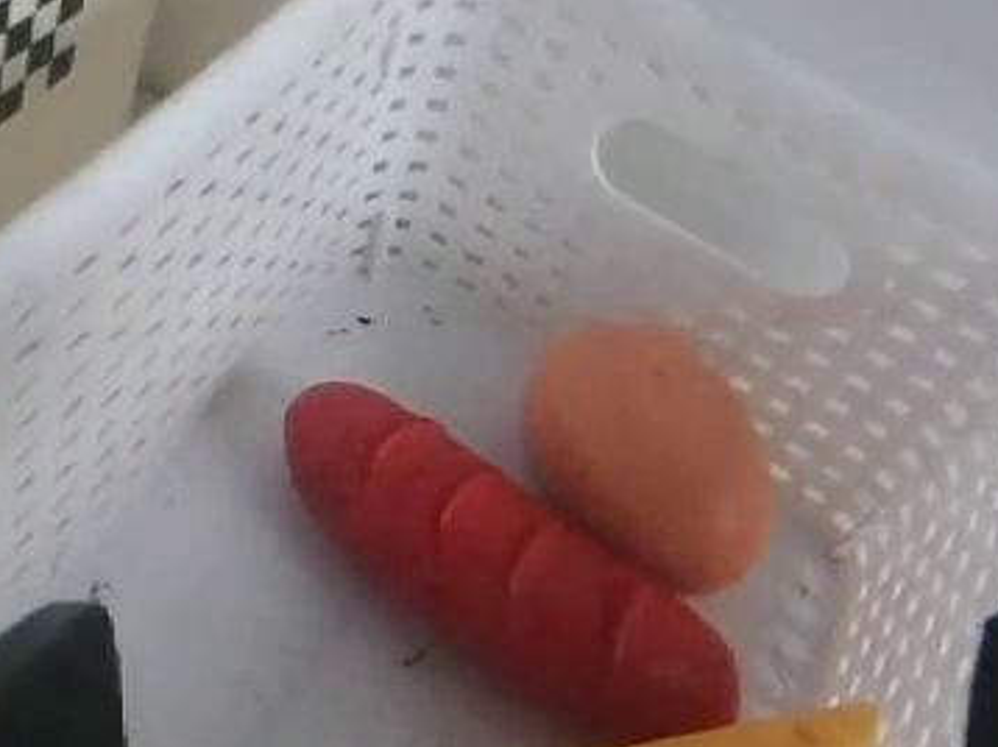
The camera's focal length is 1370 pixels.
* **the egg at (648, 452) ahead of fingertips along the gripper's axis:** 136mm
* **required lateral move for the egg at (648, 452):** right
